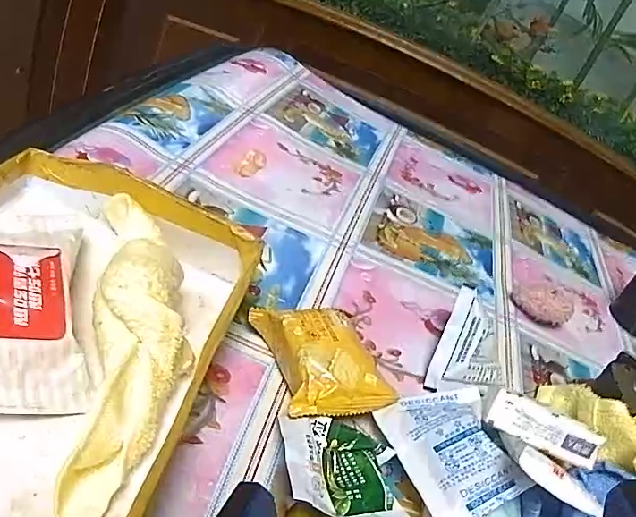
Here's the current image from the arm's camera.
How much distance separates the camera from point column 536, row 250? I need it in millimeters. Reply in plain English.
=> Around 582 mm.
So how far away from us is point column 130, row 317 in this picture? I need it in millimeters. Reply in plain English.
=> Roughly 259 mm.
Let me know the depth of point column 123, row 223. I need it in millimeters. Reply in plain English.
=> That's 333 mm.
i need the depth for point column 125, row 303
I need it in millimeters. Reply in plain English.
=> I'd say 261 mm.
